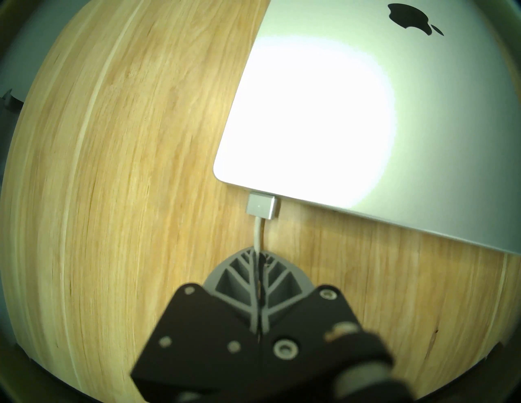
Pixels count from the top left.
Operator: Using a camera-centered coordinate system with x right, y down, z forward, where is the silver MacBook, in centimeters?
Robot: [5.2, -3.8, 10.4]
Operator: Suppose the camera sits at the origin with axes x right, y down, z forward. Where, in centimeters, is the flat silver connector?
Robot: [0.2, 0.5, 11.3]
